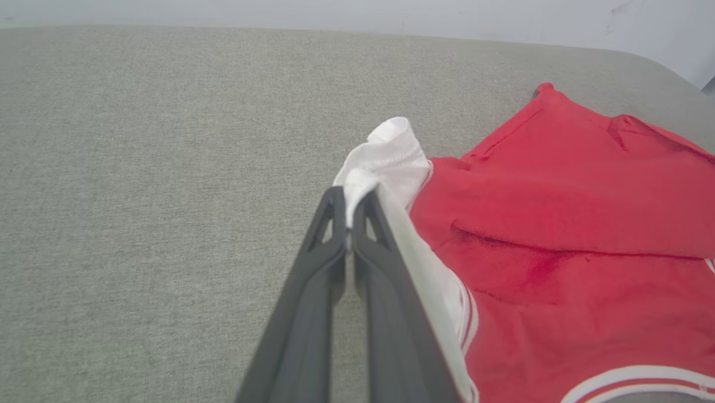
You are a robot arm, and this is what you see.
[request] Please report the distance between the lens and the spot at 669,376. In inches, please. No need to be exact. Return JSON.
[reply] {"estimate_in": 9}
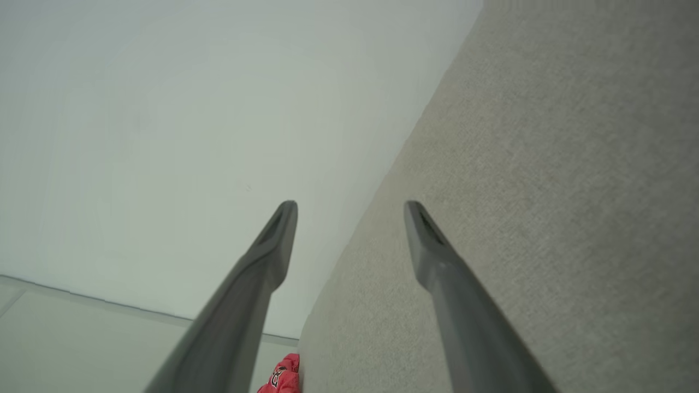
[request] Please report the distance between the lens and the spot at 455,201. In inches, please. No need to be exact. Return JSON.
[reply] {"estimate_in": 10}
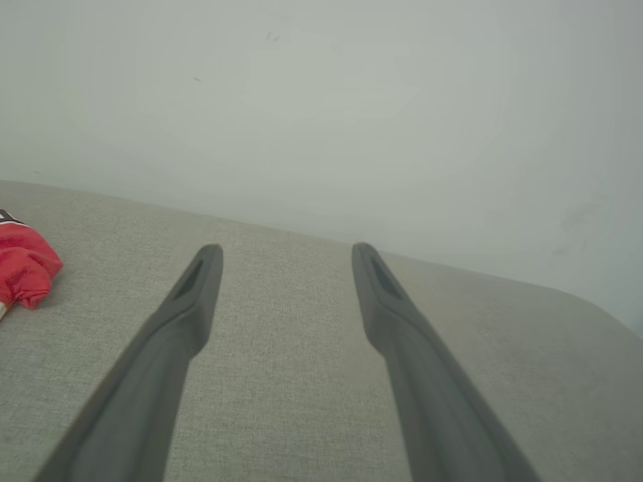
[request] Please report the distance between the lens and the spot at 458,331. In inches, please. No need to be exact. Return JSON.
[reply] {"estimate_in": 15}
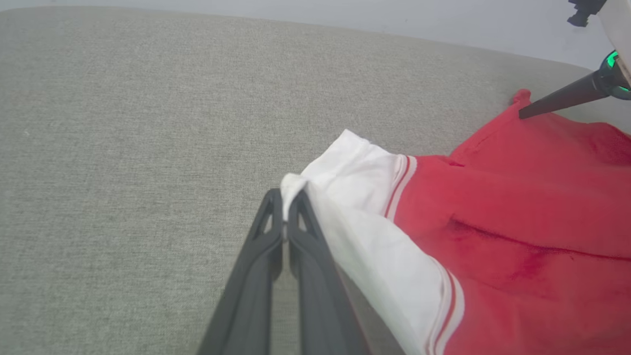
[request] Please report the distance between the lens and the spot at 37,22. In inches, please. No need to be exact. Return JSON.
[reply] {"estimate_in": 11}
